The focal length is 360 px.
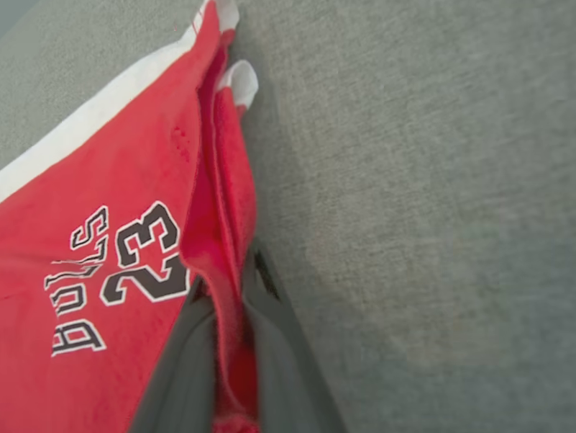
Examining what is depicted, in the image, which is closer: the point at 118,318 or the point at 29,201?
the point at 118,318

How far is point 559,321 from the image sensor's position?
0.087 metres

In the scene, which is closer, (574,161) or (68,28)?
(574,161)

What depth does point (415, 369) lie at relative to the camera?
0.095 meters

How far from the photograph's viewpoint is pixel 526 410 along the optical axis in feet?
0.284

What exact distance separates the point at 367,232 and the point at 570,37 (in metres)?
0.065

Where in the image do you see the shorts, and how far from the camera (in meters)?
(51, 264), 0.136 meters

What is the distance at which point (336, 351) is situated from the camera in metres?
0.101

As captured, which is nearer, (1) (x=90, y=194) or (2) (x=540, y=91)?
(2) (x=540, y=91)

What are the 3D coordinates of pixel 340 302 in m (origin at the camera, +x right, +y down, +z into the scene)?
(0.014, 0.024, 0.103)

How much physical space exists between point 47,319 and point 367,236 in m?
0.129

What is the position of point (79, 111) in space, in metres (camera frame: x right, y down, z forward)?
(-0.096, -0.049, 0.151)

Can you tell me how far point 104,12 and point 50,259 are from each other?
124mm

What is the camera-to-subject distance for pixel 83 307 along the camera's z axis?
0.123 metres

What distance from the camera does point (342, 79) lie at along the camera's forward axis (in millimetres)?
111

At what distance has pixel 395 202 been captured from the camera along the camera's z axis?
101 mm

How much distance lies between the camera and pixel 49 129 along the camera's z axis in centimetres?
16.4

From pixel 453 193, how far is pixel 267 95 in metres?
0.063
